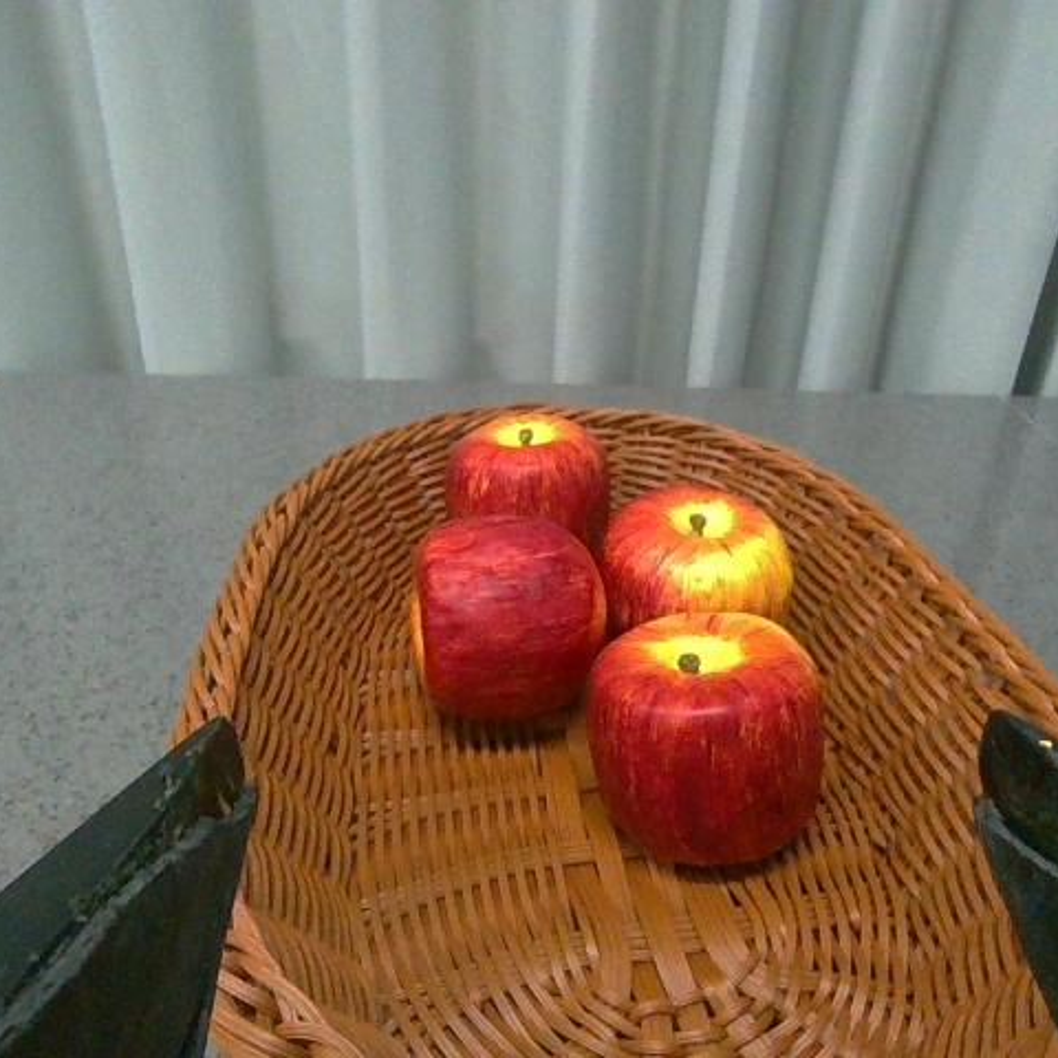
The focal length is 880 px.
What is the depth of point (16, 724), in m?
0.32
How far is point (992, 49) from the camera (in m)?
0.56
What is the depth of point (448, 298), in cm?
63.2
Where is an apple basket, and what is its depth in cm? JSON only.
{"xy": [444, 898], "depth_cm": 24.5}
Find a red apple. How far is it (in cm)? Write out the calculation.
Location: (523, 463)
Edge pixels: (450, 453), (609, 491)
Apparent size = sqrt((609 - 450)^2 + (491 - 453)^2) = 163 px
True size ≈ 6.6 cm
Depth = focal length * true size / apparent size = 880 * 6.6 / 163 = 35.6 cm
